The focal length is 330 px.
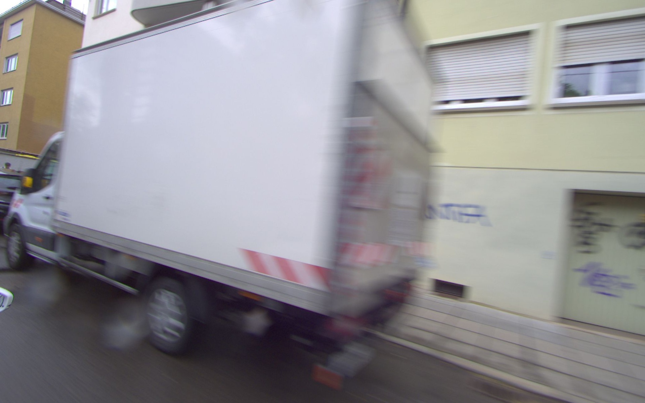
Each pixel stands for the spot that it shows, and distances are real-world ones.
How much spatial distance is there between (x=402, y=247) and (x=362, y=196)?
3.22ft

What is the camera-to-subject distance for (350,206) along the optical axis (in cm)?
211

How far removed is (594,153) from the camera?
223 inches

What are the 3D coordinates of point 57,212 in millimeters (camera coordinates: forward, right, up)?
(4258, -3418, -24)

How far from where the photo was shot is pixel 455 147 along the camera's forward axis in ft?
22.4

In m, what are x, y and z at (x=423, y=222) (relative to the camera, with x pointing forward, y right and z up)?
(3.54, 1.07, -0.12)

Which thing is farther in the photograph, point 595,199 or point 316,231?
point 595,199

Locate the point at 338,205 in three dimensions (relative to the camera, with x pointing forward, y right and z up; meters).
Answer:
(2.17, 0.10, 0.03)

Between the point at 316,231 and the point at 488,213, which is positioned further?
the point at 488,213

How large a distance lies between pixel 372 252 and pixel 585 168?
5408mm

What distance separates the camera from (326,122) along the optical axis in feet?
7.51

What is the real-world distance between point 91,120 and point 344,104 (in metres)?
3.40

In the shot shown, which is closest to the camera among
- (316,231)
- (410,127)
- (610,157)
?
(316,231)

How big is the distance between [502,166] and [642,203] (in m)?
2.22

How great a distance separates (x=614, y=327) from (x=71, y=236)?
8.36 meters

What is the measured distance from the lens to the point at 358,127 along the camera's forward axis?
2195 mm

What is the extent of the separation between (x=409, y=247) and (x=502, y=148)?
14.4 ft

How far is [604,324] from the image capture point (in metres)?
5.75

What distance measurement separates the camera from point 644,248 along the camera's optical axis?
5538 mm

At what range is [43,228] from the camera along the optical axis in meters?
4.64

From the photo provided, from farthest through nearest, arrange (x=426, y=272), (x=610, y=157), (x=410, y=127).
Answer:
(x=610, y=157) → (x=426, y=272) → (x=410, y=127)

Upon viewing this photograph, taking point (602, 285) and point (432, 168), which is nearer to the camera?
point (432, 168)

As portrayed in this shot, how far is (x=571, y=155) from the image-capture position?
5818 mm
